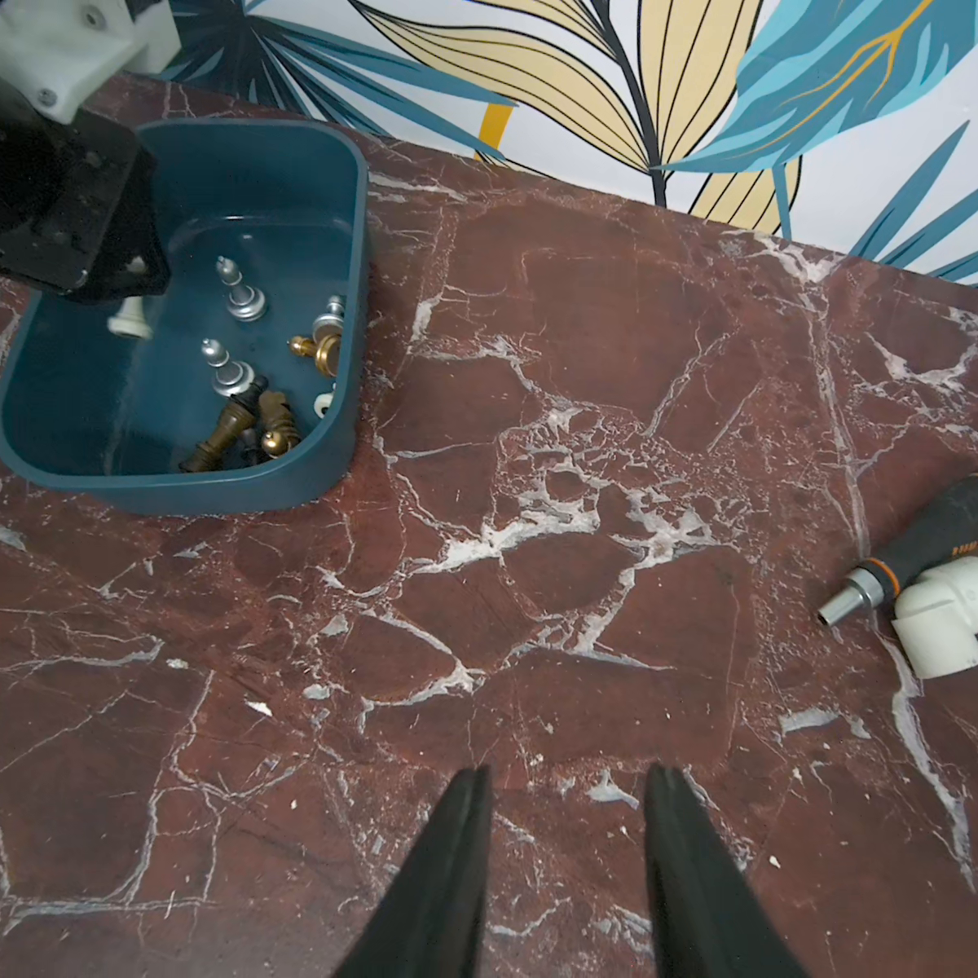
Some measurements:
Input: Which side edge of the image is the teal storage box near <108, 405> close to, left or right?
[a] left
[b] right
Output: a
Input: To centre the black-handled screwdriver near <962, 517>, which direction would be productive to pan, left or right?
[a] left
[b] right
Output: b
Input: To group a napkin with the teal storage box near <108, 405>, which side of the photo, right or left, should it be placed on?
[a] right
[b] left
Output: b
